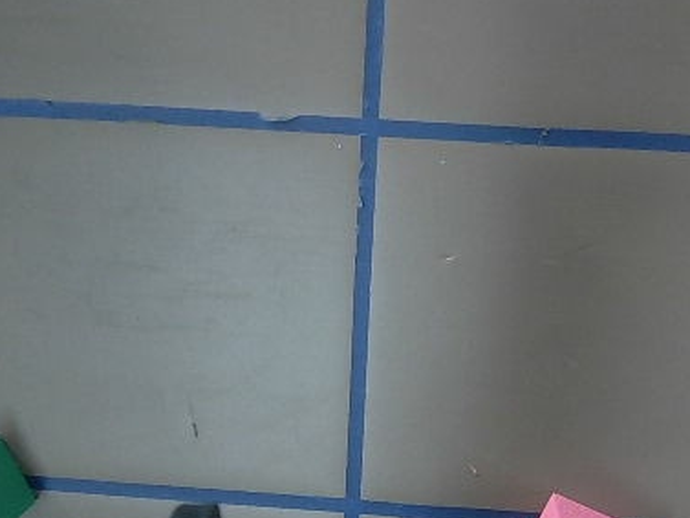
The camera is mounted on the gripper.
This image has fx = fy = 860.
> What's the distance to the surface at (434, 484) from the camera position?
20.8 in
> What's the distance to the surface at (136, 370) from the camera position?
21.4 in
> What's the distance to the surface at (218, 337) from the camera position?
20.9 in
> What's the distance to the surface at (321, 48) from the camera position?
19.4 in
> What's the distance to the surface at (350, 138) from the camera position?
19.6 in
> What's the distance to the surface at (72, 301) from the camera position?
21.3 in
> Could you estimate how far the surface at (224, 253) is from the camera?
20.6 in
